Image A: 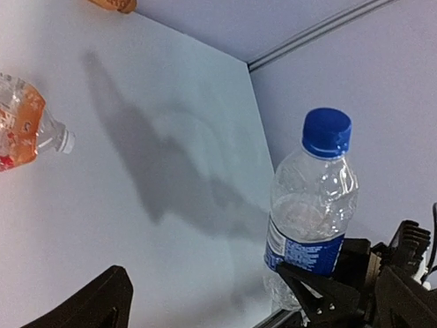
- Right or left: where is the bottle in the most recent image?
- Right.
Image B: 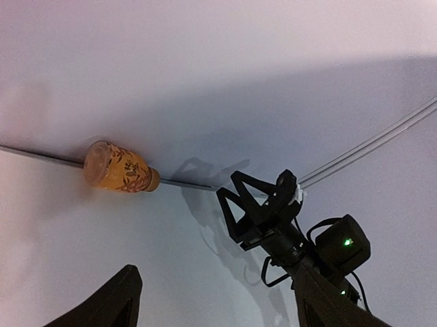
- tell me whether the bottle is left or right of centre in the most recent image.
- Left.
